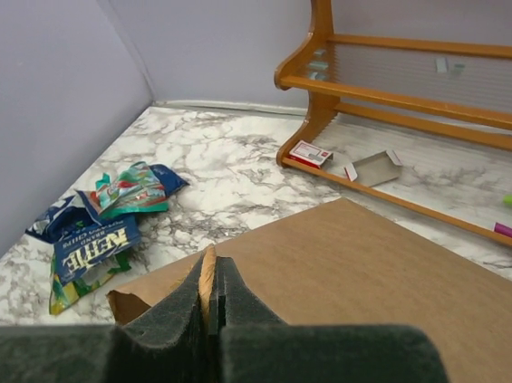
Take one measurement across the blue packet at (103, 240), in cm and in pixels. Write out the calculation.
True span: about 14.6 cm
Endpoints: (55, 266), (136, 224)
Span in pixels = sqrt((136 - 55)^2 + (266 - 224)^2) = 91 px
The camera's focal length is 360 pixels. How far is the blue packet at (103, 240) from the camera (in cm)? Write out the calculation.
Depth = focal length * true span / span in pixels = 360 * 14.6 / 91 = 57.8 cm
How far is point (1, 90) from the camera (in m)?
0.709
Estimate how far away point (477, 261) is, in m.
0.441
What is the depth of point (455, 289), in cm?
28.4
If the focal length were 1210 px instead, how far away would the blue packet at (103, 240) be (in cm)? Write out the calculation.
Depth = focal length * true span / span in pixels = 1210 * 14.6 / 91 = 194.1 cm
